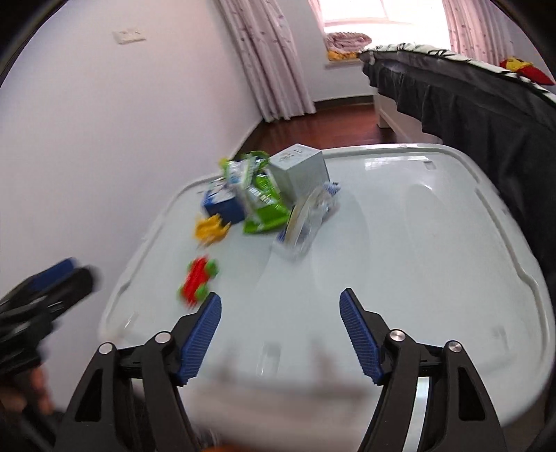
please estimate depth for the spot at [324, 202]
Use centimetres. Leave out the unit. 25.9
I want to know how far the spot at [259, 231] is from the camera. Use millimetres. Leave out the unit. 295
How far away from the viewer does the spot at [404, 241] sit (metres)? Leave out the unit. 0.213
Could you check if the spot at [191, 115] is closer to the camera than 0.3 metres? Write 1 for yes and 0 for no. 0
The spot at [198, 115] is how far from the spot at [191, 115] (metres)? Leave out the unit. 0.069
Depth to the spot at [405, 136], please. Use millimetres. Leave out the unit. 761
